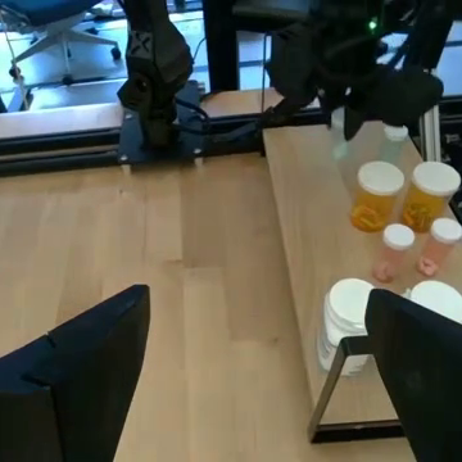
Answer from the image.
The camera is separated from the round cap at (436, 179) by 414 millimetres.
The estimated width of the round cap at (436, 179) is 47 millimetres.
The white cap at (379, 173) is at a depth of 422 millimetres.
